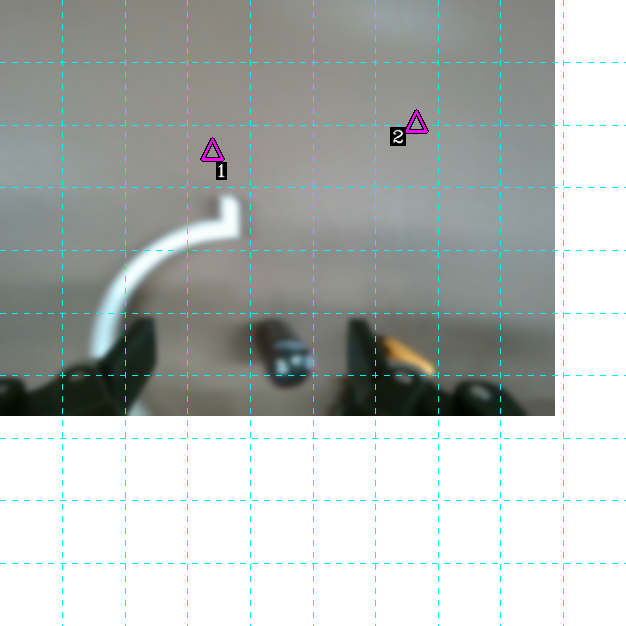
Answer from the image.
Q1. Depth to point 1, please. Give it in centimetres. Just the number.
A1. 25.0

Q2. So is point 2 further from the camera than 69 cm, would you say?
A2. No

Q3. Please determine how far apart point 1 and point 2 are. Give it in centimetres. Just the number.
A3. 15.8

